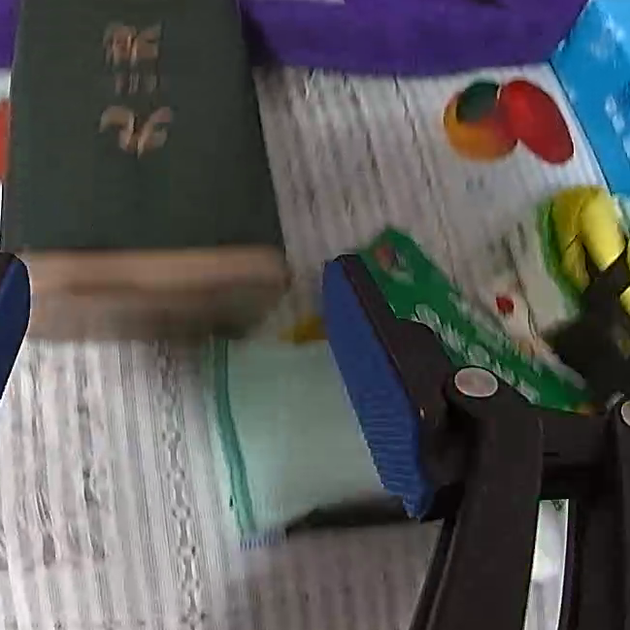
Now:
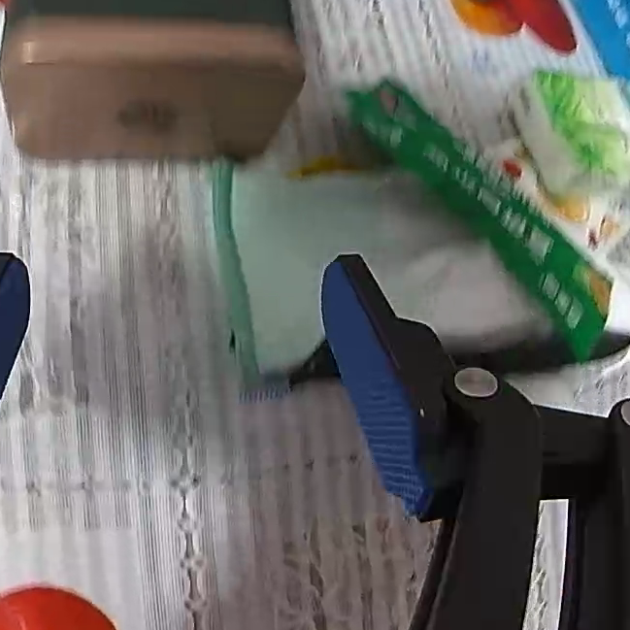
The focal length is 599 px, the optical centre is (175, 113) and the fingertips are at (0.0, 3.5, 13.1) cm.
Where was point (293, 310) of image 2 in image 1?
[286, 472]
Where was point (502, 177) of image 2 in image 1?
[495, 317]
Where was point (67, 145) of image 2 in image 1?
[71, 328]
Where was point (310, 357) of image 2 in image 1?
[303, 515]
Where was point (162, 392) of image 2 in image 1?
[170, 545]
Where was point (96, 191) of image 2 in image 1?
[101, 369]
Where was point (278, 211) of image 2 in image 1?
[273, 377]
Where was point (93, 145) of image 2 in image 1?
[96, 328]
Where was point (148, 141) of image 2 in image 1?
[146, 330]
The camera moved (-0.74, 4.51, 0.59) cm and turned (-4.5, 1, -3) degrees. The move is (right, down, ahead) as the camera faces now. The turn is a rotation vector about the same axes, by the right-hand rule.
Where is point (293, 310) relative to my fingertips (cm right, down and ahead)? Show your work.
Match in image 1: (286, 472)
Lens distortion: too large to triangulate
Estimated depth: about 16.5 cm
Right of the camera: about 3.4 cm
Down from the camera: about 5.7 cm
From the fingertips = (right, down, depth) - fingertips = (3.4, 5.7, 16.5) - (0.0, 3.5, 13.1) = (3.4, 2.2, 3.4) cm
Is that point where the fingertips would close? no
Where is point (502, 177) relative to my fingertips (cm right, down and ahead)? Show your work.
Match in image 1: (495, 317)
Lens distortion: too large to triangulate
Estimated depth: about 18.5 cm
Right of the camera: about 11.4 cm
Down from the camera: about 2.2 cm
From the fingertips = (right, down, depth) - fingertips = (11.4, 2.2, 18.5) - (0.0, 3.5, 13.1) = (11.4, -1.3, 5.4) cm
Is that point where the fingertips would close? no
